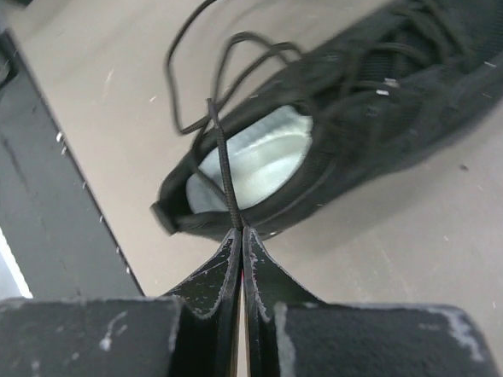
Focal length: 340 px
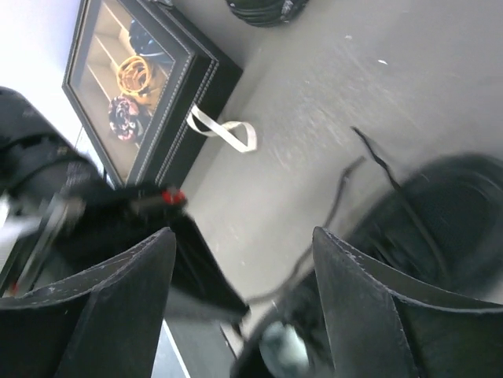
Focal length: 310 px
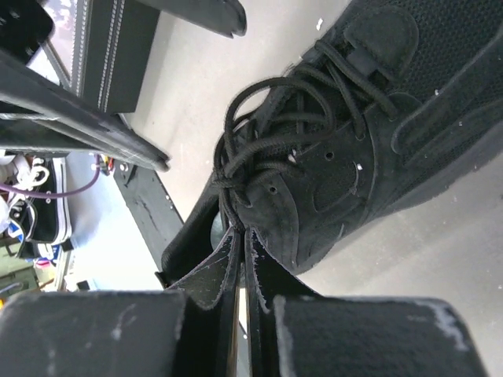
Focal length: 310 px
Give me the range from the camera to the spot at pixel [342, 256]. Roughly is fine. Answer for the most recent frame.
Approximately 24cm.
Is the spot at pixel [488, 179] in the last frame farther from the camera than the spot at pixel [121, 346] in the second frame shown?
Yep.
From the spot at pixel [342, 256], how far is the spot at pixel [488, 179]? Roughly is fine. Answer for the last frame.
Approximately 11cm.
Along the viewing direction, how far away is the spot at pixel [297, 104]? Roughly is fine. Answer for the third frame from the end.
Approximately 17cm.
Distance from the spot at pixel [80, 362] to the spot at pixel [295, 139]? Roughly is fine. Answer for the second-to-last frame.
Approximately 31cm.
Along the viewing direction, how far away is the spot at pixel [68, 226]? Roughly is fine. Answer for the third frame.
Approximately 69cm.
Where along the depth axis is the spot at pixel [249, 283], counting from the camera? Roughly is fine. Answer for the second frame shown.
Approximately 40cm.
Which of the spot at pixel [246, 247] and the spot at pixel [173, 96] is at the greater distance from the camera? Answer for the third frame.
The spot at pixel [173, 96].
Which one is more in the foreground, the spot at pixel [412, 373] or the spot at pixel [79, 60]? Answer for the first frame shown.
The spot at pixel [412, 373].
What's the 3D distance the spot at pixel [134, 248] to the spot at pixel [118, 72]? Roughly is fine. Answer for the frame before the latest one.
Approximately 43cm.
